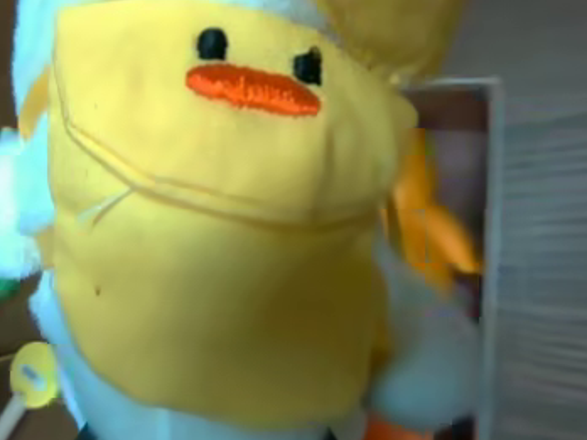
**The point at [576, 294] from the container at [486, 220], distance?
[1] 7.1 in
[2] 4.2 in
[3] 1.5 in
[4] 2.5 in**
4

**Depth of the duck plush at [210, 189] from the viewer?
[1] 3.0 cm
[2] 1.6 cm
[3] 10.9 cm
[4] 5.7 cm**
4

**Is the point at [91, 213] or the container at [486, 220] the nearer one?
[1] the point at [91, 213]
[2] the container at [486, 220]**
1

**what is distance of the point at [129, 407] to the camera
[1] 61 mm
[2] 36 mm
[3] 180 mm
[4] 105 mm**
1

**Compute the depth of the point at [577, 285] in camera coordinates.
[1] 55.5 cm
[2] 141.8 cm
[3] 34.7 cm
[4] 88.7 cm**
3

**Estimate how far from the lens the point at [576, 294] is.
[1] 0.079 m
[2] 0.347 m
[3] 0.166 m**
2

